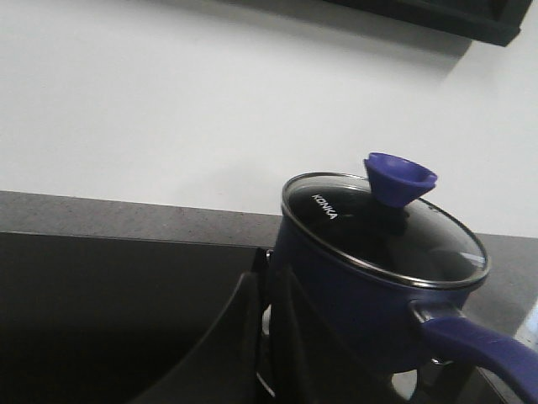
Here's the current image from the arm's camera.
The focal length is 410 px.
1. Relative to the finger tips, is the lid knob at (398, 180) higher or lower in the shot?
The lid knob at (398, 180) is higher in the shot.
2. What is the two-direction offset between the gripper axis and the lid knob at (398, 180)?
Move 9.4 cm right and 2.8 cm down.
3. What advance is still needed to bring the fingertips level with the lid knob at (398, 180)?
17.7 cm forward.
